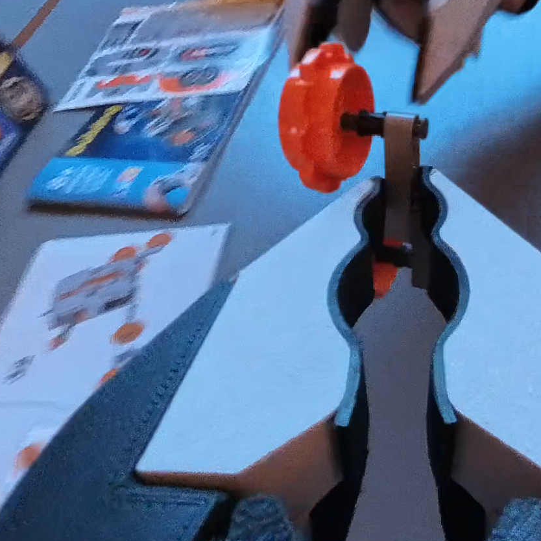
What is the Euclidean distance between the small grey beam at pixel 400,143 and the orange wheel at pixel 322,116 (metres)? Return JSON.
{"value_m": 0.021}

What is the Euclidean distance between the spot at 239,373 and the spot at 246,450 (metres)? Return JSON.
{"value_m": 0.013}

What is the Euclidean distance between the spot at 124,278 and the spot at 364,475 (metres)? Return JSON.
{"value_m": 0.174}

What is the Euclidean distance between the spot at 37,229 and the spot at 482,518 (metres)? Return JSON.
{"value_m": 0.310}

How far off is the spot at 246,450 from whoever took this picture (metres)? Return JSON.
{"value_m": 0.072}

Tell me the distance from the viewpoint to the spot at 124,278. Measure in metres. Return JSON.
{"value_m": 0.316}

